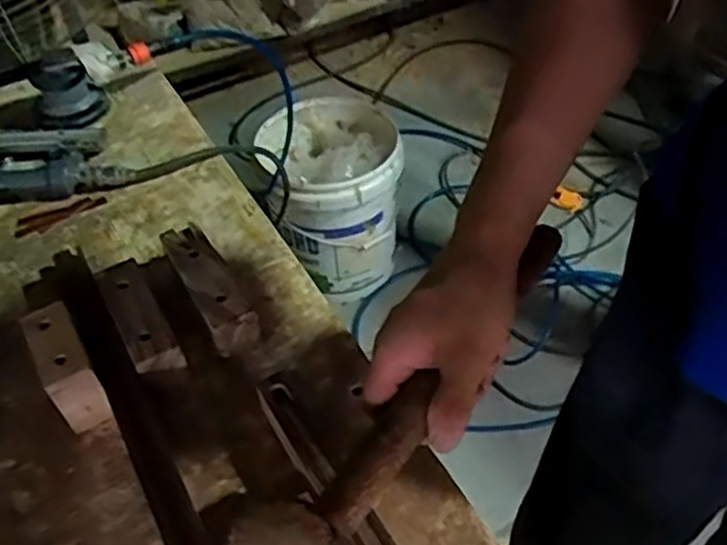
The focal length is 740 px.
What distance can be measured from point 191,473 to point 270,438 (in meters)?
0.073

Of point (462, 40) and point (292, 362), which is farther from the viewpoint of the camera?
point (462, 40)

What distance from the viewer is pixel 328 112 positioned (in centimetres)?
161.6

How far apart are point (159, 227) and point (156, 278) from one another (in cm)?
6.8

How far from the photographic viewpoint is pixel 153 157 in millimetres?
917

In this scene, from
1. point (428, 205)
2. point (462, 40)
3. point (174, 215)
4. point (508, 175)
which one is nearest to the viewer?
point (508, 175)

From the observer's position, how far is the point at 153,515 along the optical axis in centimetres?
60.0

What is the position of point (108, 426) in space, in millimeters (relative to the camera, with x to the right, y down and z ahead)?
(-228, 138, 667)

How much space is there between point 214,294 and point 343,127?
973mm

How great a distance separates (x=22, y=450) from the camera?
0.663 metres

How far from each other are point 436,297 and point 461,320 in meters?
0.021

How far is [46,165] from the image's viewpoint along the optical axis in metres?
0.900

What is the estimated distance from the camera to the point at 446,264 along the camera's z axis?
18.01 inches

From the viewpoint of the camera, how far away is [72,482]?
64.1 cm

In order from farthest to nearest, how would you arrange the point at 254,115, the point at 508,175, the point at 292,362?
1. the point at 254,115
2. the point at 292,362
3. the point at 508,175

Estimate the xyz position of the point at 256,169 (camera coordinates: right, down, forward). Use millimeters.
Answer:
(-203, -196, 1419)

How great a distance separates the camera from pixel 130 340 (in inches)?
25.84

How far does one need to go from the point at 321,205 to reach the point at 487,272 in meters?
0.991

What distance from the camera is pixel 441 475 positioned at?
0.615m

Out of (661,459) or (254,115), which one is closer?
(661,459)

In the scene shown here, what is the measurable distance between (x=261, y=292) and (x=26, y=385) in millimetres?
243

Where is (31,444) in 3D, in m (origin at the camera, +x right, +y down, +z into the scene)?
(-0.298, 0.155, 0.669)

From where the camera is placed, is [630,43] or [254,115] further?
[254,115]
